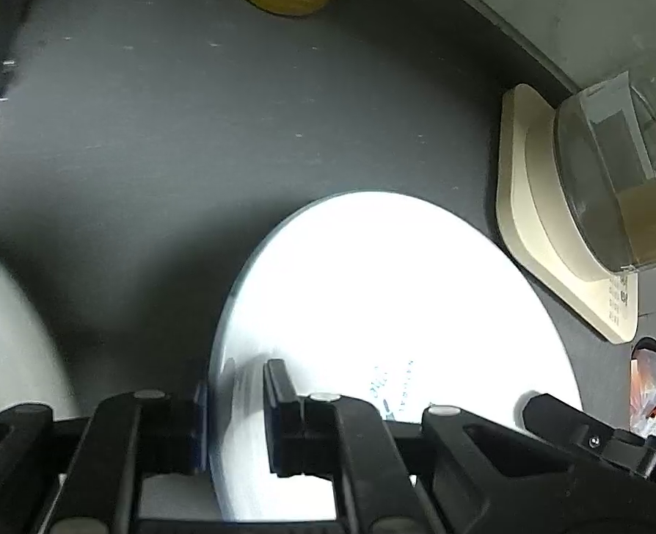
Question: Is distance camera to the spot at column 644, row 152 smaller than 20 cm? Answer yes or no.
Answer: no

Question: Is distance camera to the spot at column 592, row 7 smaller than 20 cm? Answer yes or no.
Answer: no

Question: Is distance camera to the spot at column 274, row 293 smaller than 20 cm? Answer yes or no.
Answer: yes

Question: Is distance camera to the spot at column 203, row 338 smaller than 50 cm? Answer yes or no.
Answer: yes

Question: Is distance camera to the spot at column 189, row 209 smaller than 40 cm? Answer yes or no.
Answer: yes

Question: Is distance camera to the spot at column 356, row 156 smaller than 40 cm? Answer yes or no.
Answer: yes

